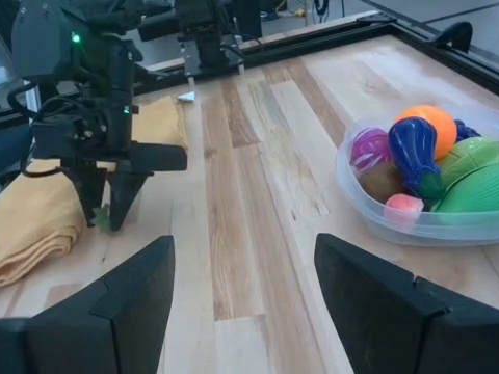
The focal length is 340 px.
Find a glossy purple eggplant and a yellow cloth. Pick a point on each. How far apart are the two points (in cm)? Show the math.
Glossy purple eggplant: pixel (412, 135), depth ≈ 28.1 cm
Yellow cloth: pixel (37, 223), depth ≈ 41.6 cm
Difference across the image ≈ 39.3 cm
Depth difference = 41.6 - 28.1 = 13.5 cm
Total distance = √(difference across the image² + depth difference²) = √(39.3² + 13.5²) = 41.6 cm
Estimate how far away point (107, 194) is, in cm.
45.3
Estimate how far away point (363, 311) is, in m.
0.08
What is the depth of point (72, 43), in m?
0.30
